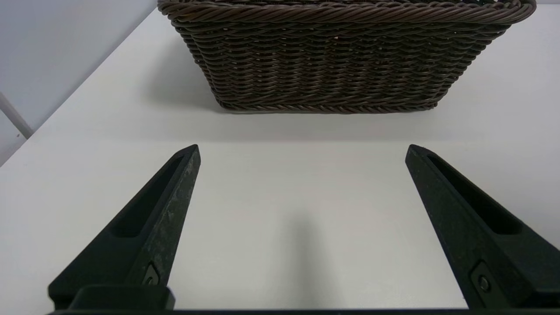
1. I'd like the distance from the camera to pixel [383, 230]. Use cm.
19.8
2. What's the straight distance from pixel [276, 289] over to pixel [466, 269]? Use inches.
4.6
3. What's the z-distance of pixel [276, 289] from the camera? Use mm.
172
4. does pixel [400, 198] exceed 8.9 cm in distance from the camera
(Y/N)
Y.
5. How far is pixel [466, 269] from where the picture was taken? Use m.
0.082
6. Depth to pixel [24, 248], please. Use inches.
7.5
